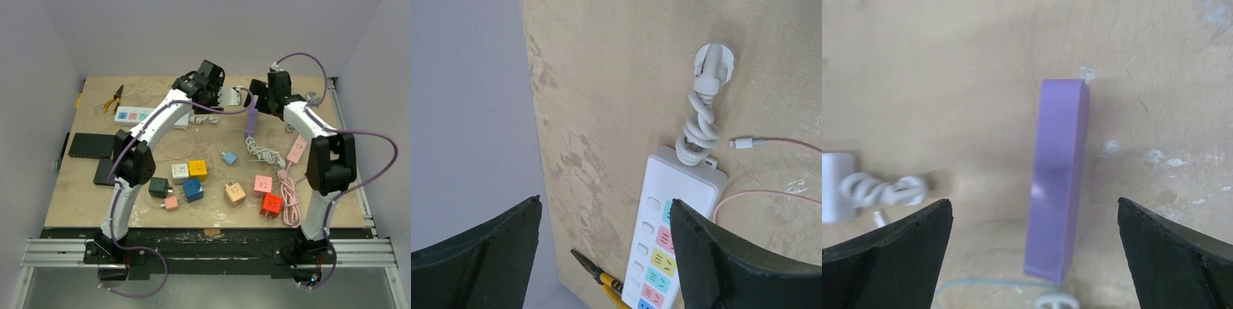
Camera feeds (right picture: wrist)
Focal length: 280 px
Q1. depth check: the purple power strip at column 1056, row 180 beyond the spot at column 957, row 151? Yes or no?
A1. no

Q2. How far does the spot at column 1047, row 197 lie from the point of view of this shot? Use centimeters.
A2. roughly 21.0 centimeters

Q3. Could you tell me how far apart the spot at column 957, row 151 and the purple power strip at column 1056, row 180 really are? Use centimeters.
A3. roughly 13.0 centimeters

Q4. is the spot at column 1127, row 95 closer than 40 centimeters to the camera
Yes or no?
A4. yes

